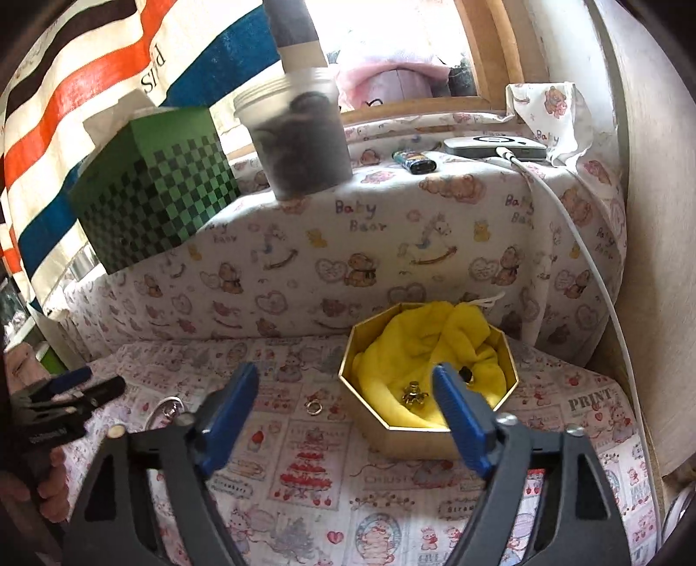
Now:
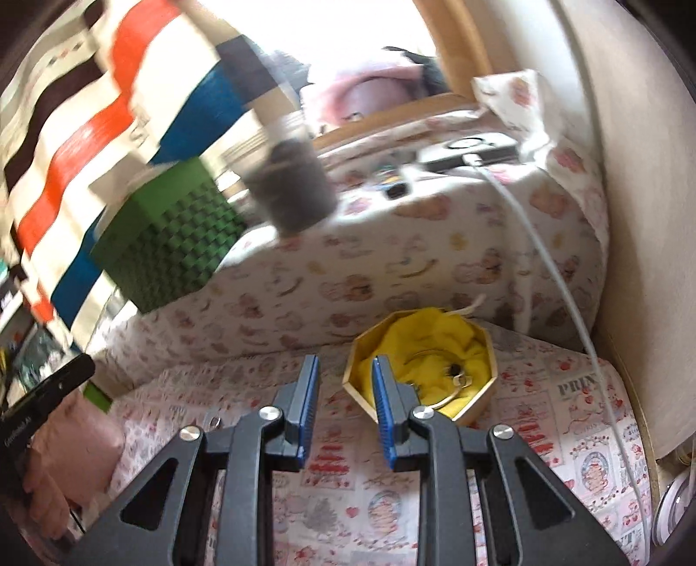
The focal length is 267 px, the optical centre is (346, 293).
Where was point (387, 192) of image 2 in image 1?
[412, 167]
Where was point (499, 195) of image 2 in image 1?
[532, 188]
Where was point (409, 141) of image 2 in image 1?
[432, 132]
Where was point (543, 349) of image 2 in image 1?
[550, 363]
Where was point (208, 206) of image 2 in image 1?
[205, 160]
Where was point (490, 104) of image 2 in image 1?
[520, 111]
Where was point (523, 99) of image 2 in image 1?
[557, 109]
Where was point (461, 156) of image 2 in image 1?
[493, 147]
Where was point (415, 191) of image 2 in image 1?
[443, 170]
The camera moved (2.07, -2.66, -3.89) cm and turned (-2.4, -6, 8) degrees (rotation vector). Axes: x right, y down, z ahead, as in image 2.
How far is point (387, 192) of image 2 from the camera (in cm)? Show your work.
Match in image 1: (412, 167)
Lens distortion: too large to triangulate
Depth ≈ 21.4 cm
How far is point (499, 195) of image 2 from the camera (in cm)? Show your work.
Match in image 1: (532, 188)
Lens distortion: too large to triangulate
Depth ≈ 17.3 cm
